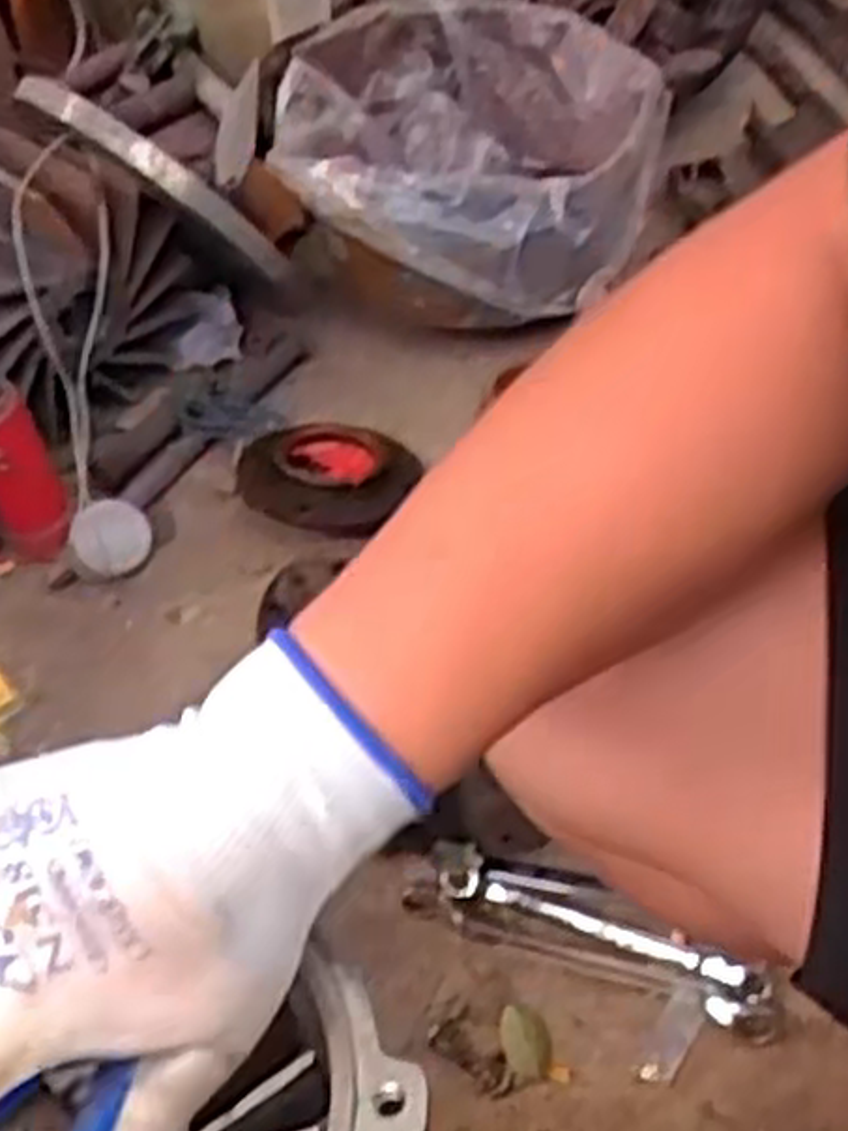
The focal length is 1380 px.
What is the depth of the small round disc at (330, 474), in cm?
116.1
